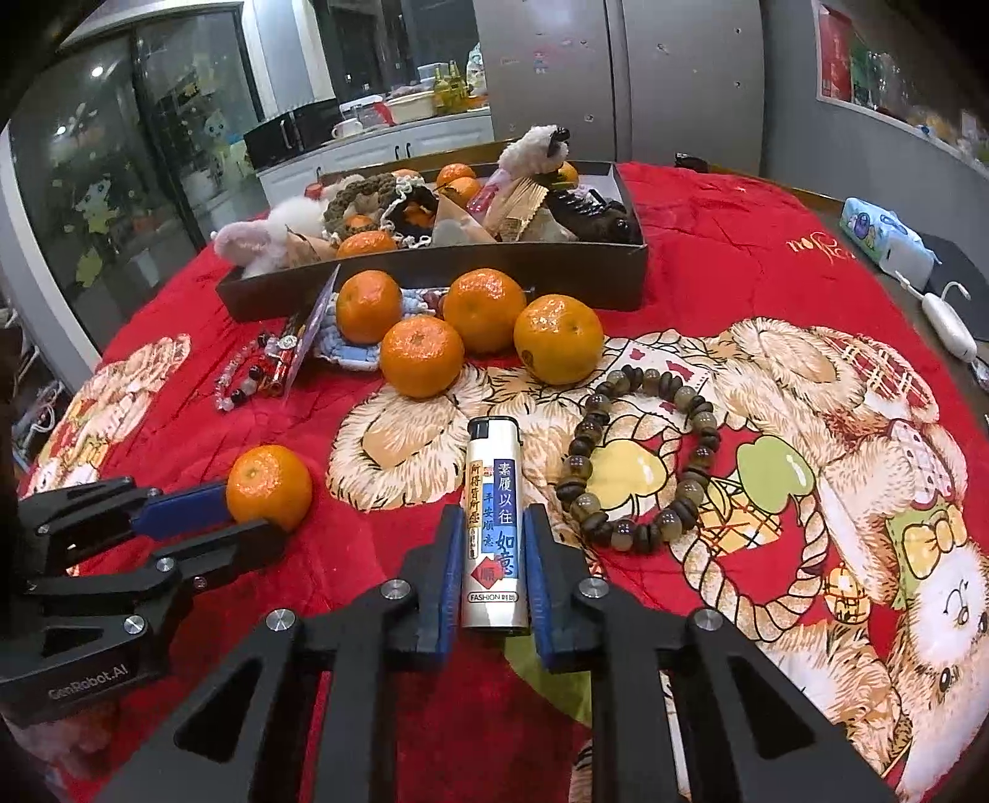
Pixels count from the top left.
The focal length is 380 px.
Teleop here, how wide is the silver cylindrical lighter so I can set the jaws (millimetres)?
~17 millimeters
Need depth of the silver cylindrical lighter from the camera. (in millimetres)
~114 millimeters
